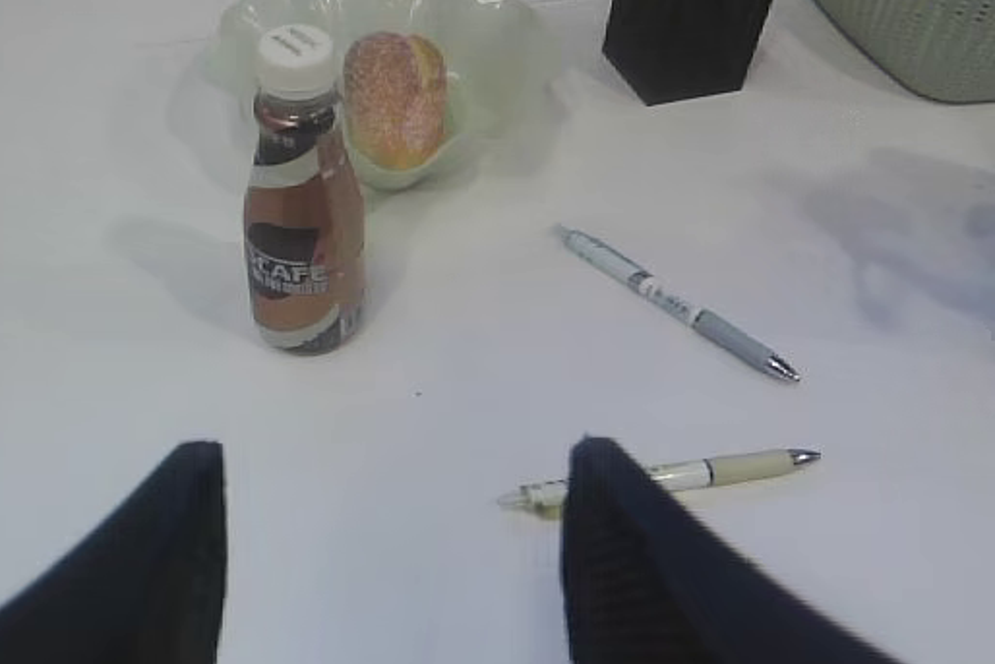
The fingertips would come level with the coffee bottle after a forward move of 11 inches.
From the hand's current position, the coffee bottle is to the left.
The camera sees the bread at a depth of 22 inches.
